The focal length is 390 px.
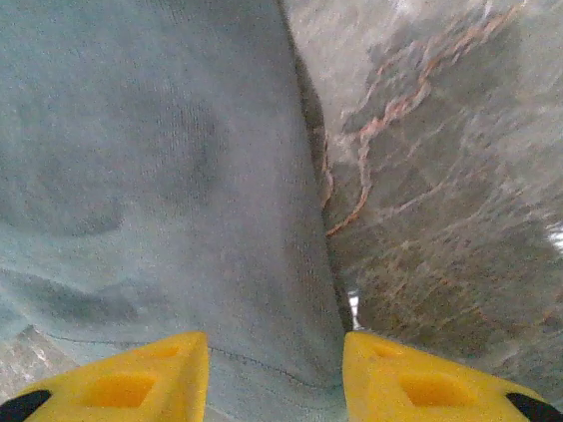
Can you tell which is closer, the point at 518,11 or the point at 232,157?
the point at 518,11

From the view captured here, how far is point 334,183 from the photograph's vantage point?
0.092 metres

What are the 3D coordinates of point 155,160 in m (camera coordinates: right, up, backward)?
(-0.033, 0.013, -0.102)

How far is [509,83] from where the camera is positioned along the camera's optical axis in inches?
2.93

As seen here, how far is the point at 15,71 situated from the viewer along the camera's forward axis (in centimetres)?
11.0

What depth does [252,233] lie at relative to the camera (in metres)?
0.101

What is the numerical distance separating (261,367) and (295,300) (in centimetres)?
2.6

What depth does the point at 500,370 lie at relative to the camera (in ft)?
0.305

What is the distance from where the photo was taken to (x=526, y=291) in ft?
0.280

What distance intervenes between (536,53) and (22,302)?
162 millimetres

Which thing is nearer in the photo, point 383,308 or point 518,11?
point 518,11

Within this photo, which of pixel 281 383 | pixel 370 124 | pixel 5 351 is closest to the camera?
pixel 370 124

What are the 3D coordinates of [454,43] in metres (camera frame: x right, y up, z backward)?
(0.034, 0.033, -0.075)

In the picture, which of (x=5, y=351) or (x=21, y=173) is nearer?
(x=21, y=173)

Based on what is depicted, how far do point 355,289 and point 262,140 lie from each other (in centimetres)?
4.4

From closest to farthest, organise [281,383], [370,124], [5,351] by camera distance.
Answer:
[370,124] → [281,383] → [5,351]

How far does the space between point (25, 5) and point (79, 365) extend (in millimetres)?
119

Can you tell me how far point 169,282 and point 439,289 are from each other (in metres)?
0.073

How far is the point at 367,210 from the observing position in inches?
3.60

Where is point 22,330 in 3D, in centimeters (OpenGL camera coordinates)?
(-10.1, -4.7, -15.0)

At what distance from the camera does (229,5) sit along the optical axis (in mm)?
85

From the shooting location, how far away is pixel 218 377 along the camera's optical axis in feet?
0.393

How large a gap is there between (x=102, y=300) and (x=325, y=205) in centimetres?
8.1
